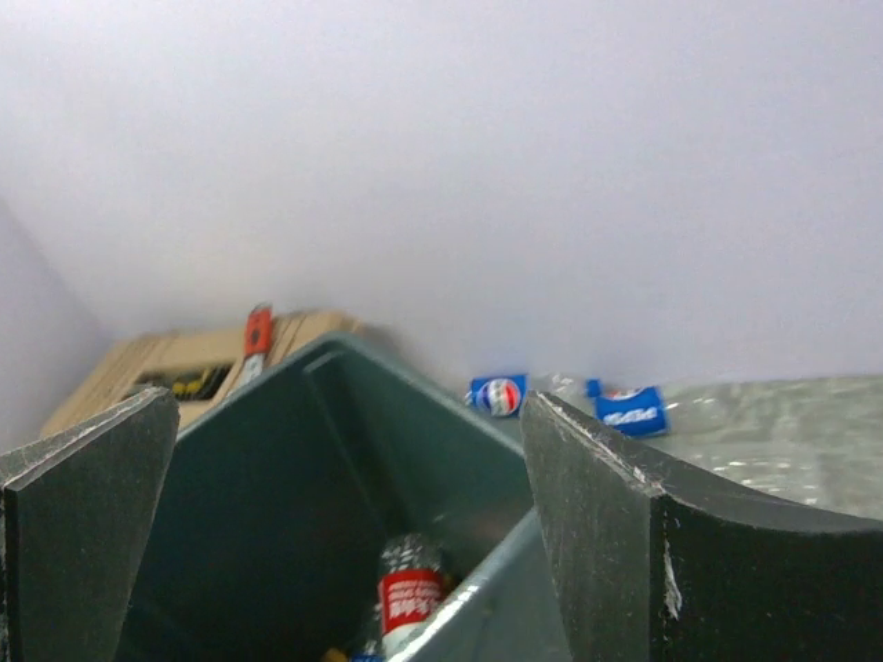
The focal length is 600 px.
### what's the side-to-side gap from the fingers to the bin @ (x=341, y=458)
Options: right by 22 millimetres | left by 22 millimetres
left by 22 millimetres

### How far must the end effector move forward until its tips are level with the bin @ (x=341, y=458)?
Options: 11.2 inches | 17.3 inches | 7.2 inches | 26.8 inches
7.2 inches

